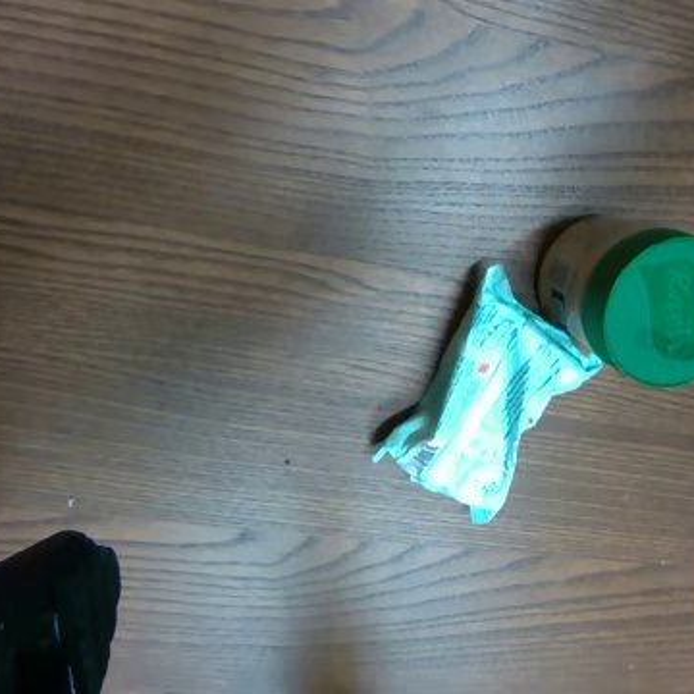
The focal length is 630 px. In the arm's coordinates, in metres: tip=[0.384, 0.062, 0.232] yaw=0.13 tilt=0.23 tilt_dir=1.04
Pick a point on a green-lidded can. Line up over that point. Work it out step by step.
Green-lidded can: at (644, 290)
Where the gripper would land: (340, 289)
Error right in the picture ≈ 0.120 m
Error up in the picture ≈ 0.013 m
Picture right, in the arm's axes = (cos(yaw), sin(yaw)) = (cos(0.13), sin(0.13)) = (0.992, 0.130)
Picture up, in the arm's axes = (-sin(yaw), cos(yaw)) = (-0.130, 0.992)
Move = error right · picture right + error up · picture up = 0.120 · (0.992, 0.130) + 0.013 · (-0.130, 0.992) = (0.117, 0.028) m
New position = tip + move = (0.384, 0.062) + (0.117, 0.028) = (0.501, 0.090) m
Length of the move = √(0.117² + 0.028²) = 0.120 m
Lined up to begin with (within 0.02 m)? 0.120 ≥ 0.02, so no
